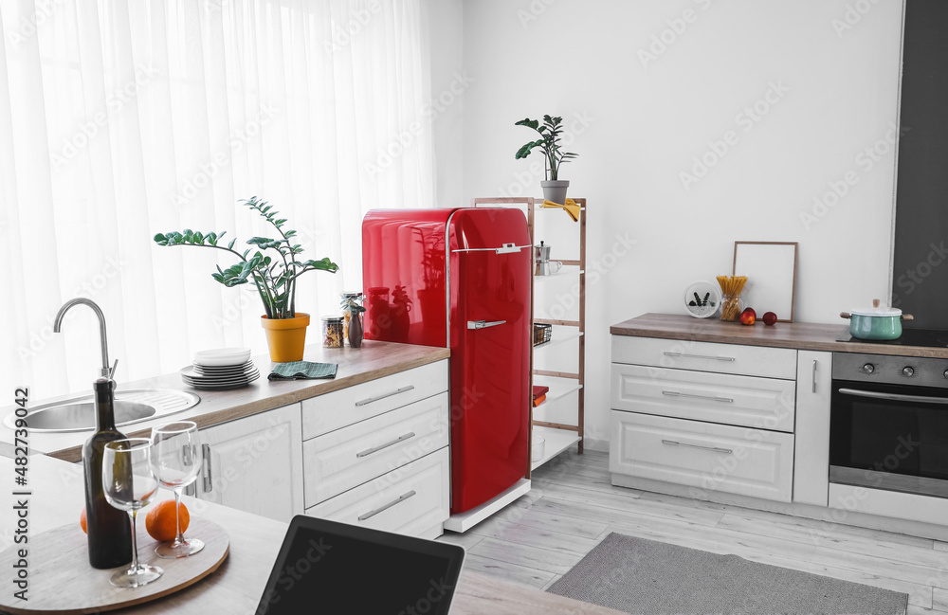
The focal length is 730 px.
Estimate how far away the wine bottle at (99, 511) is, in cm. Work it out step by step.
Edge pixels: (99, 379), (111, 568)
Actual span ≈ 26.3 cm
Span in the image = √((111 − 99)² + (568 − 379)²) = 189 px
Depth = focal length × actual span / span in the image = 730 × 26.3 / 189 = 101.6 cm
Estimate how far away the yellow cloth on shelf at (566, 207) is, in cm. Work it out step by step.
Edge pixels: (543, 200), (579, 215)
Actual span ≈ 20.7 cm
Span in the image = √((579 − 543)² + (215 − 200)²) = 39 px
Depth = focal length × actual span / span in the image = 730 × 20.7 / 39 = 387.5 cm
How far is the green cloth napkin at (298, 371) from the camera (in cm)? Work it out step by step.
Edge pixels: (269, 372), (337, 370)
Actual span ≈ 23.2 cm
Span in the image = √((337 − 269)² + (372 − 370)²) = 68 px
Depth = focal length × actual span / span in the image = 730 × 23.2 / 68 = 249.1 cm
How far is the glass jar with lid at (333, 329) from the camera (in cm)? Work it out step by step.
Edge pixels: (332, 315), (332, 347)
Actual span ≈ 13.8 cm
Span in the image = 347 − 315 = 32 px
Depth = focal length × actual span / span in the image = 730 × 13.8 / 32 = 314.8 cm
